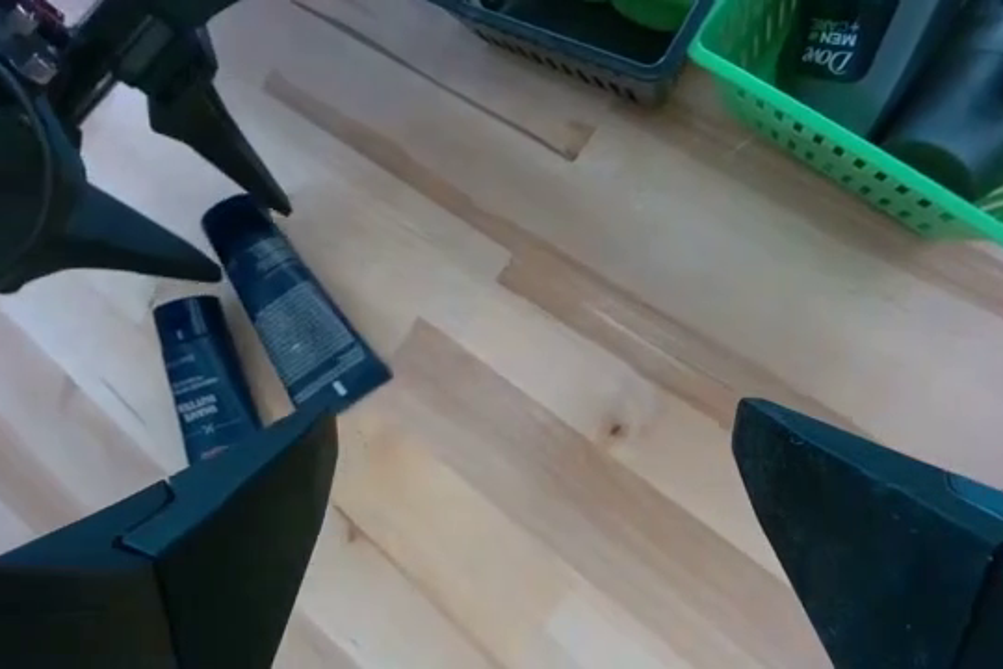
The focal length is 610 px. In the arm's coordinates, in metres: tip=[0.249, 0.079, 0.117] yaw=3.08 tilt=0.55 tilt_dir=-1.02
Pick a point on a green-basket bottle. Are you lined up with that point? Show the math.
Green-basket bottle: at (825, 43)
Where the gripper would land: (634, 409)
Gap right in the image ~ 0.063 m
Gap up in the image ~ 0.110 m
Image right, in the arm's axes = (cos(yaw), sin(yaw)) = (cos(3.08), sin(3.08)) = (-0.998, 0.062)
Image up, in the arm's axes = (-sin(yaw), cos(yaw)) = (-0.062, -0.998)
Move = gap right * image right + gap up * image up = 0.063 * (-0.998, 0.062) + 0.110 * (-0.062, -0.998) = (-0.070, -0.106) m
New position = tip + move = (0.249, 0.079) + (-0.070, -0.106) = (0.179, -0.027) m
Distance to move = sqrt((-0.070)**2 + (-0.106)**2) = 0.127 m
Lined up (within 0.02 m)? 0.127 >= 0.02, so no
